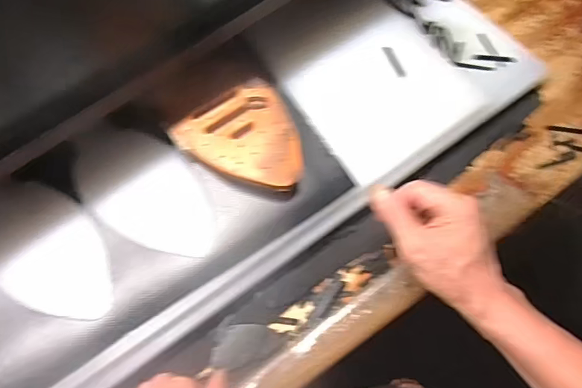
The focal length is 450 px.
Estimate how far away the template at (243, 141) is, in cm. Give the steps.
Endpoints: (229, 89), (290, 191)
Real size: about 11.7 cm
Size in the image = sqrt((290 - 229)^2 + (191 - 89)^2) = 119 px
Distance = focal length * real size / size in the image = 450 * 11.7 / 119 = 44.2 cm
